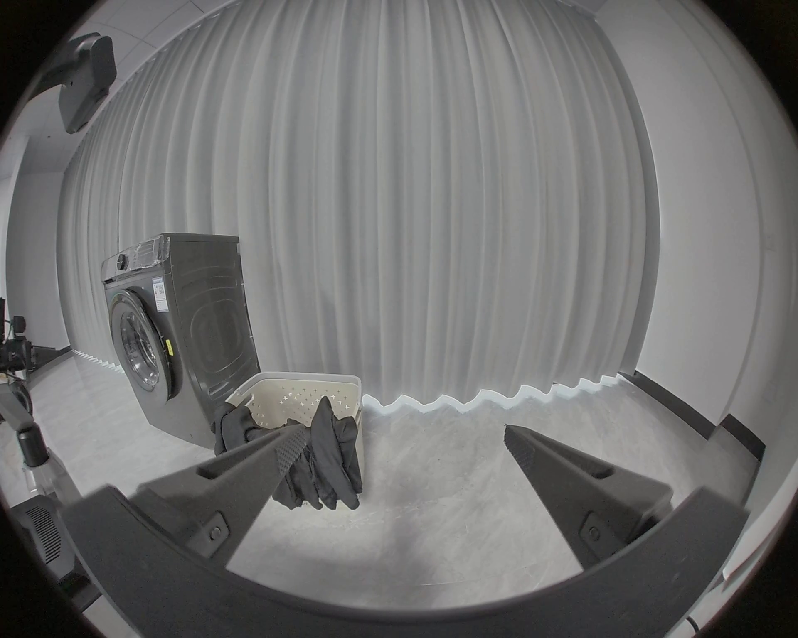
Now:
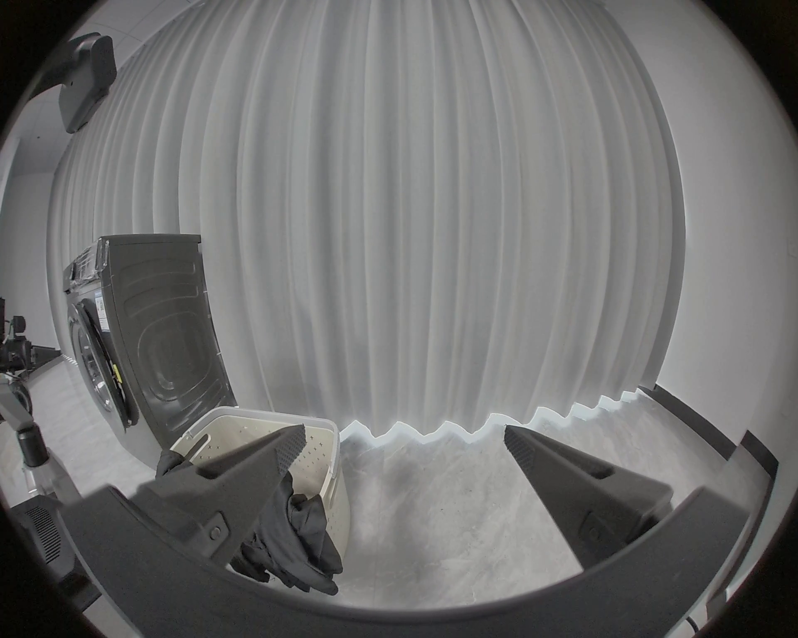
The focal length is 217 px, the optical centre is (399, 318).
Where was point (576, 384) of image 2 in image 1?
[554, 365]
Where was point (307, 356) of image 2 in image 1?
[328, 337]
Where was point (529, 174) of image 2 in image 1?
[508, 190]
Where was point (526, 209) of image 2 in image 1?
[505, 219]
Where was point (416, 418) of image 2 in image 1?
[417, 389]
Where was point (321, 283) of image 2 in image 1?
[343, 277]
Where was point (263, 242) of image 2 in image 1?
[295, 244]
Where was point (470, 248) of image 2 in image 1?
[459, 251]
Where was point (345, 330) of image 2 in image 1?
[360, 315]
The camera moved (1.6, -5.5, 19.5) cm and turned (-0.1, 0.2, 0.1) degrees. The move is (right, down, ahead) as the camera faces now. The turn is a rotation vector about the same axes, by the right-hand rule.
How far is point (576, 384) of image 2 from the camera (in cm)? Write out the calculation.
In image 1: (554, 365)
Lens distortion: too large to triangulate
Depth ~ 75.5 cm
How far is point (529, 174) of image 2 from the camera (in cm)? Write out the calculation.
In image 1: (508, 190)
Lens distortion: too large to triangulate
Depth ~ 57.7 cm
